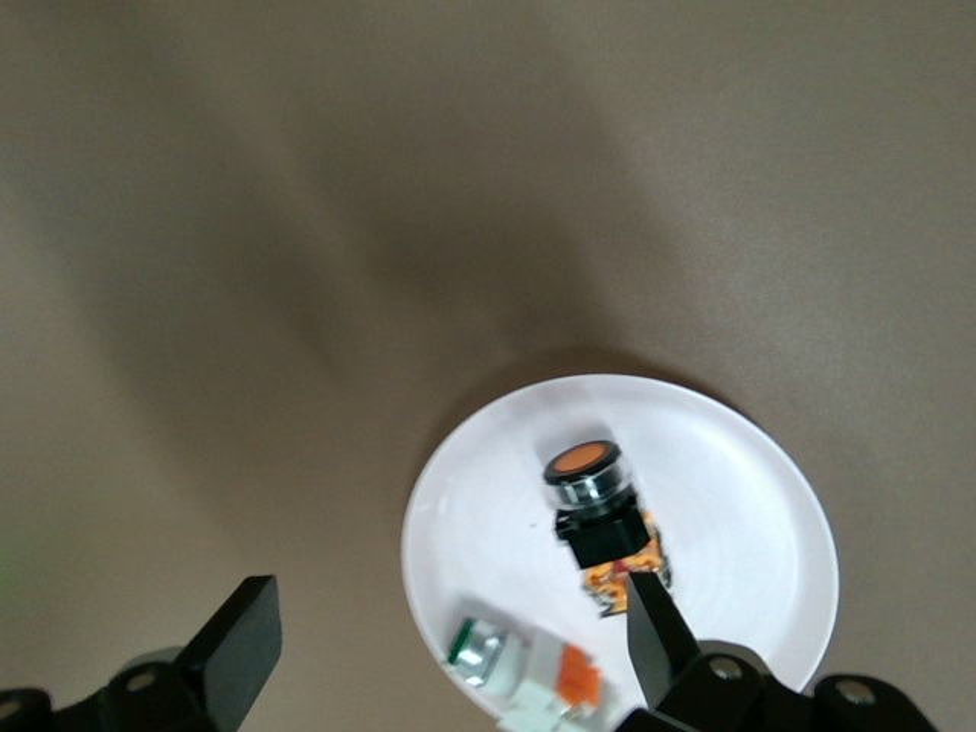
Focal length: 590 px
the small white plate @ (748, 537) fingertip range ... 147 millimeters.
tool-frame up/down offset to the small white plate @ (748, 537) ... Down: 22 millimeters.
